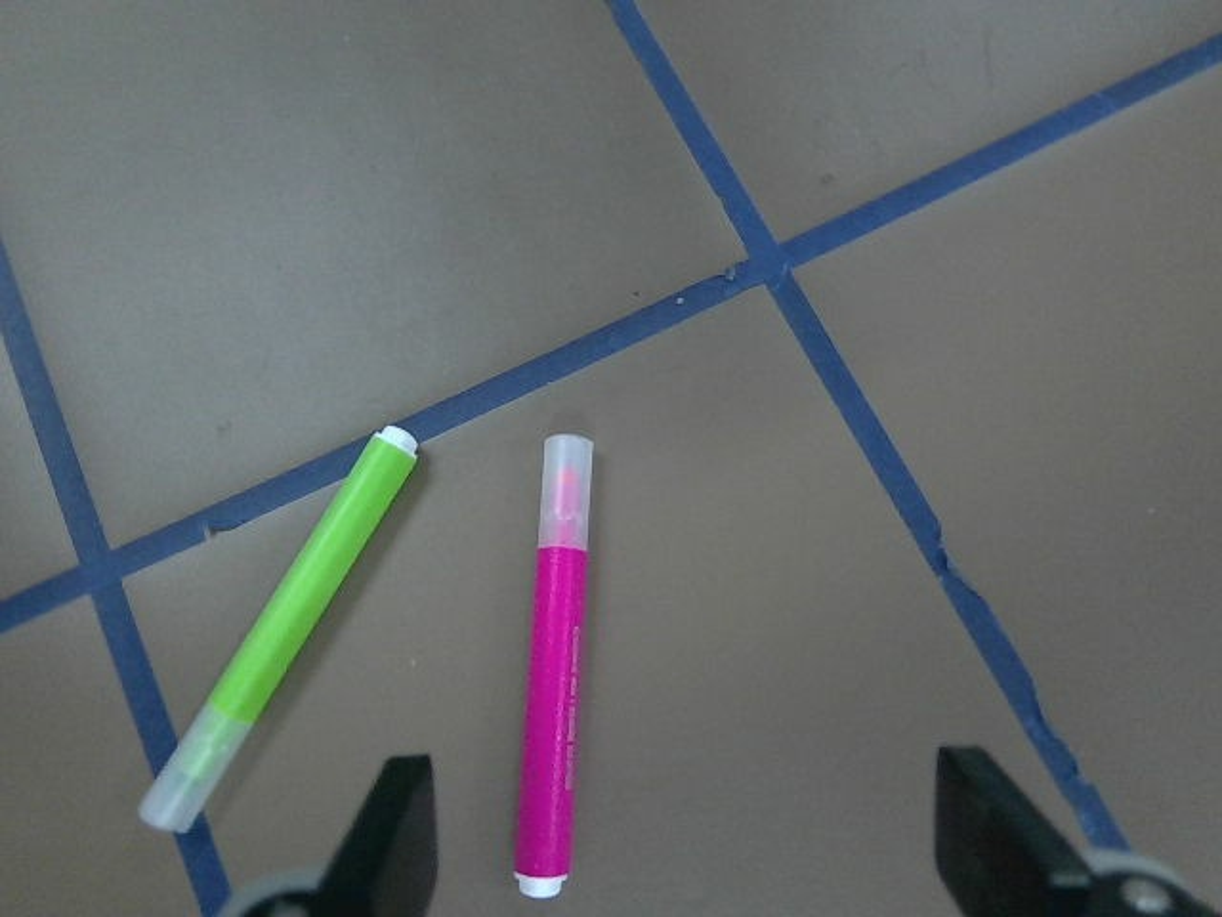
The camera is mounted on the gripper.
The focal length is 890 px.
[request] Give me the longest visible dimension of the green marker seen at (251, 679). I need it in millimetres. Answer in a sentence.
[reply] I'd say 132 mm.
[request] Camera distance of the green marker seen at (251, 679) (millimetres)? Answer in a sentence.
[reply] I'd estimate 260 mm.
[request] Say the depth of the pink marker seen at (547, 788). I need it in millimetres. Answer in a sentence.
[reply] The camera is 255 mm from the pink marker seen at (547, 788).
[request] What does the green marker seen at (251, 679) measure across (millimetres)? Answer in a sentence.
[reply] It's about 15 mm across.
